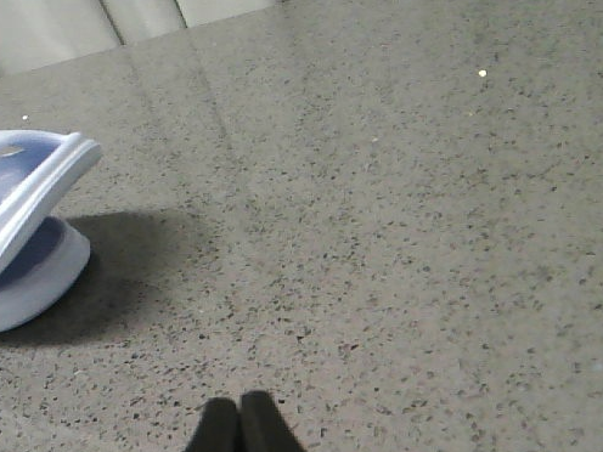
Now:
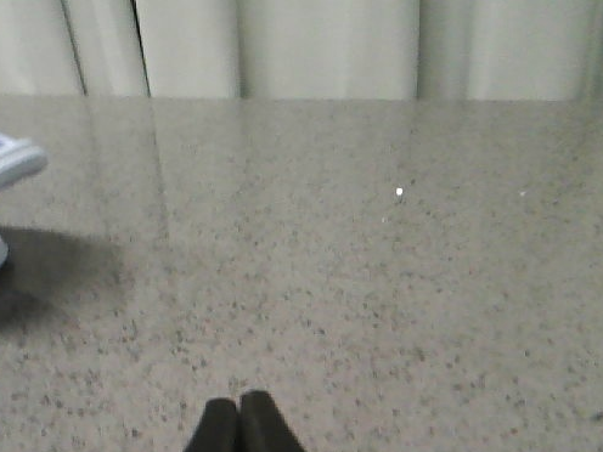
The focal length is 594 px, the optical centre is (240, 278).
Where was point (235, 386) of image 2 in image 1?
[345, 351]
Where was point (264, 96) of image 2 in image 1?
out of view
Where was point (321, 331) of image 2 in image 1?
[426, 267]
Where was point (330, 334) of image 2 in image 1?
[436, 270]
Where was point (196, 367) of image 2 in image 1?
[301, 337]
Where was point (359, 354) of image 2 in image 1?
[474, 288]
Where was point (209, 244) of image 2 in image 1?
[284, 191]
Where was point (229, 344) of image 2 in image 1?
[329, 304]
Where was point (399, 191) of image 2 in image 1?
[482, 73]
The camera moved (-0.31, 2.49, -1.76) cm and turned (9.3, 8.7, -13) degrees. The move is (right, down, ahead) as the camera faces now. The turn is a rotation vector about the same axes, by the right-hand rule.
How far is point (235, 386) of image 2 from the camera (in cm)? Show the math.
In image 1: (345, 351)
Lens distortion: small
Corrected for the turn = (345, 351) rotated by (-9.3, -8.7, 13) degrees = (226, 462)
Parallax in y = 462 - 386 = 76 px
Pixels from centre = 462 - 278 = 184 px
Depth = (focal length * move down - pixels from centre * move ahead) / parallax = (594 * 2.49 - 184 * (-1.76)) / 76 = (1479.06 - (-323.84)) / 76 = 1802.9 / 76 = 23.7 cm
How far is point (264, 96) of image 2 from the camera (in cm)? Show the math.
In image 1: out of view, so can't triangulate
Estimated depth ≈ 58.9 cm
